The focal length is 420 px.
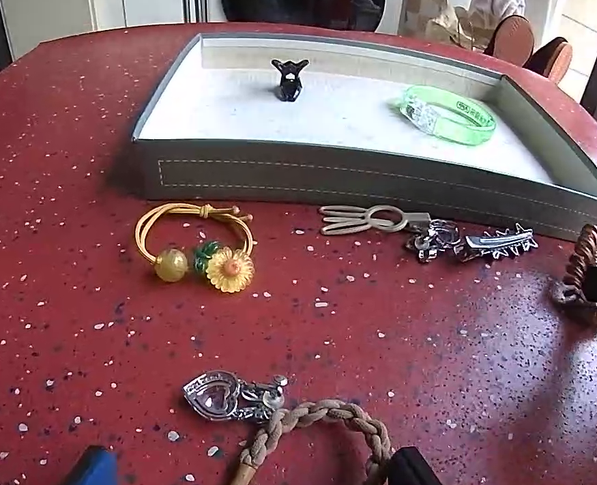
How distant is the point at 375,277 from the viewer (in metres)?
0.185

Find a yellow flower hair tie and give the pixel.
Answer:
(196, 255)

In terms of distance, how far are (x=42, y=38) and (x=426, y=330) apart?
1.200m

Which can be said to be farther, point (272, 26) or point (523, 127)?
point (272, 26)

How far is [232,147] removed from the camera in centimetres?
19.3

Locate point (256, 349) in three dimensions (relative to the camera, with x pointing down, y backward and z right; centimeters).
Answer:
(3.9, -15.1, -1.5)

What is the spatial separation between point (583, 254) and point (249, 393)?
0.617 ft

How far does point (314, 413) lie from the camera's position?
0.130 metres

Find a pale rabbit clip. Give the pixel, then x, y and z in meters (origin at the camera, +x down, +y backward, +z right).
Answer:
(367, 217), at (-0.013, -0.208, 0.034)

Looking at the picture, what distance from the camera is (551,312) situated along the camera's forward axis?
0.184 meters

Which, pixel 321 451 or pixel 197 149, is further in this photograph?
pixel 197 149

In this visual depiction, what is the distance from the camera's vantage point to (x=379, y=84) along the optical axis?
358mm

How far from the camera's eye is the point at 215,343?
15.1 cm

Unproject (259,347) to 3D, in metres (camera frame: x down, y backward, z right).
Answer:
(0.039, -0.151, -0.014)

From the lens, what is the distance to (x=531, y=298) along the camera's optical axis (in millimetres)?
189

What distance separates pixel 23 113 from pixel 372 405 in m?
0.362

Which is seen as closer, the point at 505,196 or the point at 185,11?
the point at 505,196

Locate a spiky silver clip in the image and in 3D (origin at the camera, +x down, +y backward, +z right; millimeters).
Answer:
[473,241], at (-4, -194, 85)

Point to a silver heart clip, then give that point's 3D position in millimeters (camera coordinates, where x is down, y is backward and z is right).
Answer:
(227,398), at (51, -129, -23)

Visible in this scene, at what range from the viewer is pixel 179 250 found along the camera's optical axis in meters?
0.170
